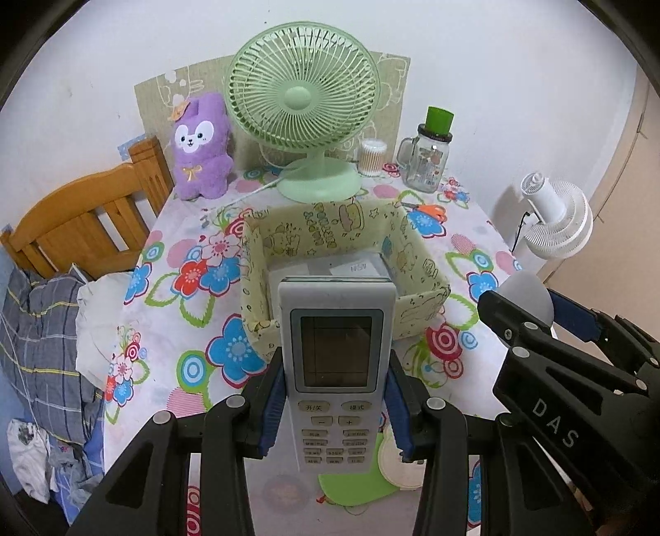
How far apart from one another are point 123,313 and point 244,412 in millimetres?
377

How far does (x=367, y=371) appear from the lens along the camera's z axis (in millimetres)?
99

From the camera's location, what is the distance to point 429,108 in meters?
0.364

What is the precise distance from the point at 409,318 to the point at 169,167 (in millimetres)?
615

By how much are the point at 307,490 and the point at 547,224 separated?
0.878m

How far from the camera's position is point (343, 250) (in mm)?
357

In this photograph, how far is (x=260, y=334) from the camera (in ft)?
0.642

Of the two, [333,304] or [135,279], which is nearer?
[333,304]

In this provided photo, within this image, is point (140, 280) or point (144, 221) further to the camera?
point (144, 221)

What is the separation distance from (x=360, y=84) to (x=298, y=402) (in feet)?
1.156

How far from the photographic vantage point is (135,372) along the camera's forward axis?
0.251m

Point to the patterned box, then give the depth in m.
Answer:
(330, 230), 0.324 m

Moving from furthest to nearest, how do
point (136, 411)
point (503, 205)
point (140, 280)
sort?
1. point (503, 205)
2. point (140, 280)
3. point (136, 411)

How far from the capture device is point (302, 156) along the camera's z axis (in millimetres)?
534

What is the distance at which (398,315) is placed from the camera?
0.228 m

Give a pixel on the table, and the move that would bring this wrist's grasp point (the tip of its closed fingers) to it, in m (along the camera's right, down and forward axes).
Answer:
[173,264], offset (-0.264, -0.075, 0.228)

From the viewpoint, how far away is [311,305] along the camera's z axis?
0.301 ft

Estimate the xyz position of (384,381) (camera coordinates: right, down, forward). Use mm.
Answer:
(22, 39, 100)

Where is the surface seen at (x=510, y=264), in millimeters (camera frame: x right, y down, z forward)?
(336, -45, 392)
